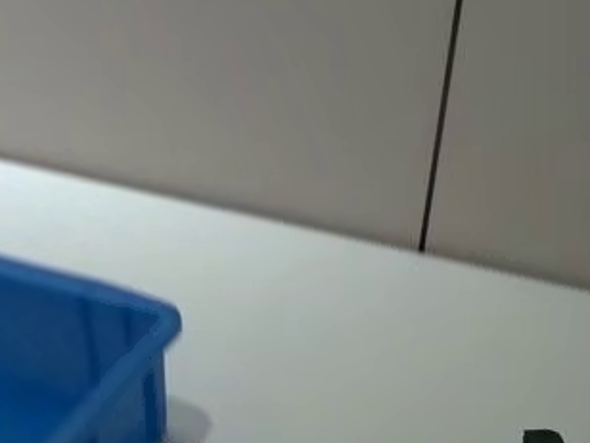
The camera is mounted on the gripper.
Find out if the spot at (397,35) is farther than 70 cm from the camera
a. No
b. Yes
a
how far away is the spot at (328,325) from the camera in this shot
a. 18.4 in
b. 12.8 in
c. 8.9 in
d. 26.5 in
a
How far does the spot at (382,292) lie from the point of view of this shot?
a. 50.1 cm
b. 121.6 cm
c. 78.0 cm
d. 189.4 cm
a
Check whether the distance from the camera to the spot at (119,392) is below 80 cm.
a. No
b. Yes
b
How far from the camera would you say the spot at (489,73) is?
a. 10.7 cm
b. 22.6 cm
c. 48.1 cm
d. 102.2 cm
c
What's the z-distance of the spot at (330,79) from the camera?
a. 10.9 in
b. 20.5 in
b
